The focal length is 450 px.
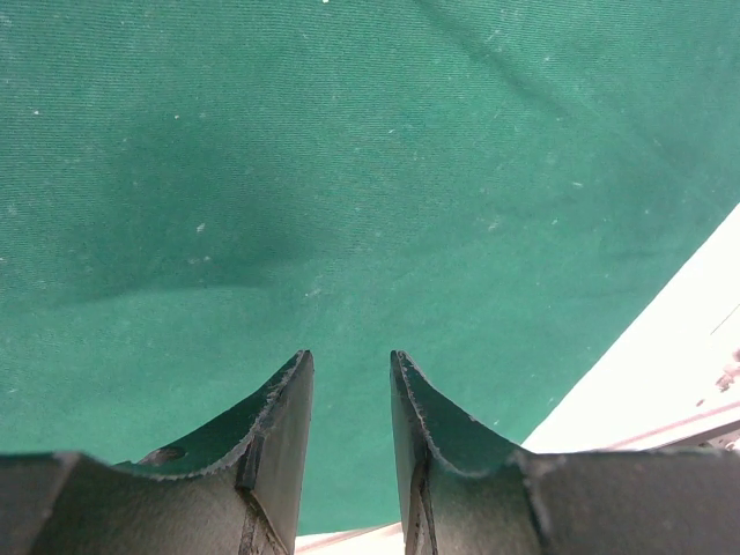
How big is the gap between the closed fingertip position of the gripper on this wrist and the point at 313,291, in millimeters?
46

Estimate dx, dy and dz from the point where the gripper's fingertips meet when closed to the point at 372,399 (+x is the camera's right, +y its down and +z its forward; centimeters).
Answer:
(0.6, 3.9, 9.5)

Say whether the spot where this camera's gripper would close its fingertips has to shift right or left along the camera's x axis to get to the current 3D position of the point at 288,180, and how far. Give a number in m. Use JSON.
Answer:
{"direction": "left", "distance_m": 0.022}

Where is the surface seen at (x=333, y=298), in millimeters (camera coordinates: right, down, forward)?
(-19, 7, 191)

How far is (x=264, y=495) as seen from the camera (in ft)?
0.247

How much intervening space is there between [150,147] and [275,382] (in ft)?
0.257

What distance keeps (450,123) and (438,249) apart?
0.055 meters

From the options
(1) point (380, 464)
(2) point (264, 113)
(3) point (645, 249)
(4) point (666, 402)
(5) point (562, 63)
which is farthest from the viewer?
(4) point (666, 402)

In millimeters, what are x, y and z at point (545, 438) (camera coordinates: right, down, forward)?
(137, 129, 366)

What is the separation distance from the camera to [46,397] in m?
0.166

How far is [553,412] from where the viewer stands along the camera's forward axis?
1.120ft

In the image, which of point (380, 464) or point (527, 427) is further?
point (527, 427)

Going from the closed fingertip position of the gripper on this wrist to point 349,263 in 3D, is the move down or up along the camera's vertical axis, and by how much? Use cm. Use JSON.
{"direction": "up", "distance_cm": 3.2}

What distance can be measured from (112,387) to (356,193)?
4.79 inches

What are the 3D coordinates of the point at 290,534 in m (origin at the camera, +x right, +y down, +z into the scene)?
(-0.020, 0.057, 0.101)

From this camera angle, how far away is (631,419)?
41.6 centimetres

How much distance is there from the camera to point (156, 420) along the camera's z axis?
19.3 cm

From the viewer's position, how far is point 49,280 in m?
0.142

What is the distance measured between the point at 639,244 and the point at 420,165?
159 mm

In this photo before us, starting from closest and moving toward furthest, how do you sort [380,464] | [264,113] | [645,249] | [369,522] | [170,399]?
[264,113], [170,399], [645,249], [380,464], [369,522]

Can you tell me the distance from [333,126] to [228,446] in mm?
108

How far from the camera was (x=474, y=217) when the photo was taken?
0.639 ft

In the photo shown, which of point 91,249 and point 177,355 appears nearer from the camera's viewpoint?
point 91,249

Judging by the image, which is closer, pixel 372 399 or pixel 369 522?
pixel 372 399

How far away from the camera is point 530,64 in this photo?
0.161 m

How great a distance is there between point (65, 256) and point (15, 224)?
0.60 inches

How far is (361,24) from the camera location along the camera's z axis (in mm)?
133
